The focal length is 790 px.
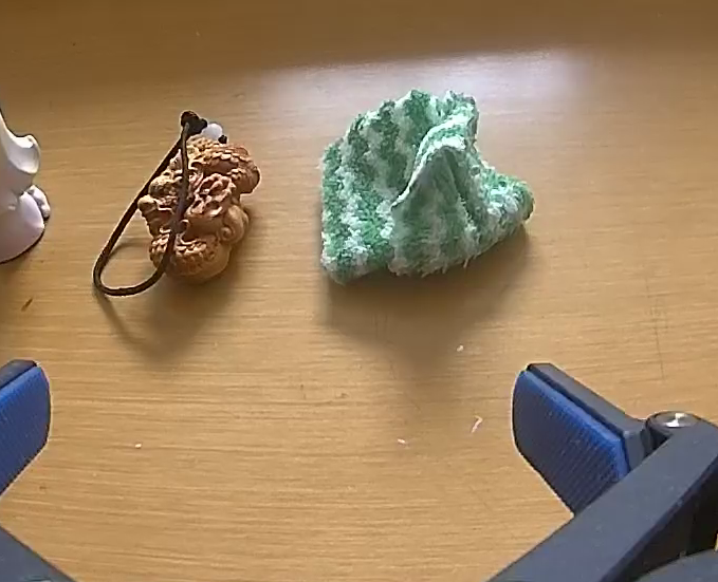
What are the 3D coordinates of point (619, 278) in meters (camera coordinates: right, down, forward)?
(0.102, -0.003, 0.298)

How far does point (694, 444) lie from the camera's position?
8.7 centimetres

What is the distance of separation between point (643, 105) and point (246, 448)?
0.239 m

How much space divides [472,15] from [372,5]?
0.055 m

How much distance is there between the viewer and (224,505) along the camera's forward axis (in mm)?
256

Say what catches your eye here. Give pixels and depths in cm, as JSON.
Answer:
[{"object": "crumpled green-and-white cloth", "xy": [417, 187], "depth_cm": 27.7}]

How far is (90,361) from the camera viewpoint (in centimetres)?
29.0

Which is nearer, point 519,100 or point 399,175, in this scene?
point 399,175

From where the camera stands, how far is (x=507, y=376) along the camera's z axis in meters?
0.277

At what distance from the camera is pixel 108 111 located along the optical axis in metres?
0.375

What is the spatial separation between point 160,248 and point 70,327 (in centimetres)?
5.1

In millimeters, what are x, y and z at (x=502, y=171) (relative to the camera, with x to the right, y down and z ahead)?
(62, -50, 332)

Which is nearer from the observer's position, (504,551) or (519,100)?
(504,551)

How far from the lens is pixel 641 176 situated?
32.6 cm

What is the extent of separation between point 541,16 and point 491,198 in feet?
0.518

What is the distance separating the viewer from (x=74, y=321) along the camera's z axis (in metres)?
0.301

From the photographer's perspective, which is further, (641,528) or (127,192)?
(127,192)

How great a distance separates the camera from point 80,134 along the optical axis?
36.6cm
